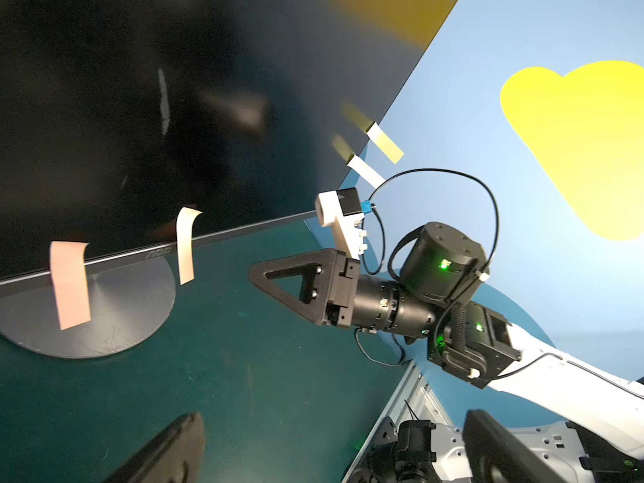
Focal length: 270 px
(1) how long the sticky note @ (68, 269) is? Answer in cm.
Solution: Around 6.5 centimetres.
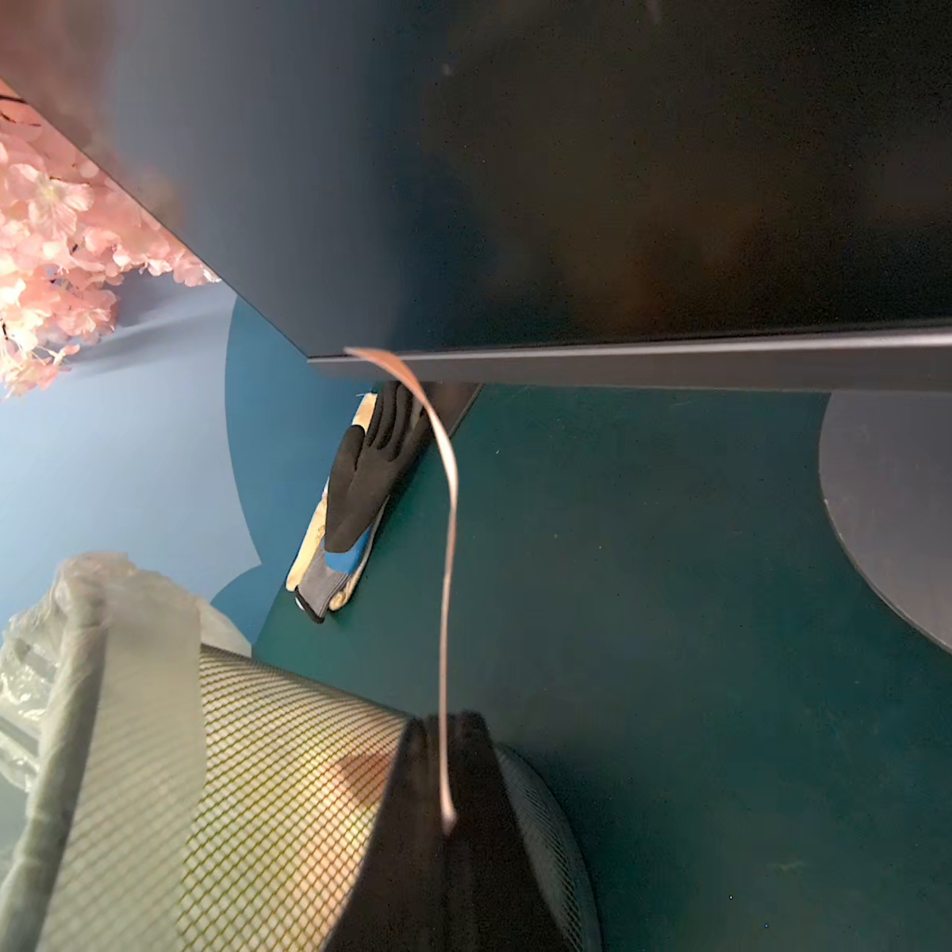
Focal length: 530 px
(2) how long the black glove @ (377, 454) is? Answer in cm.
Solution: Around 16.6 centimetres.
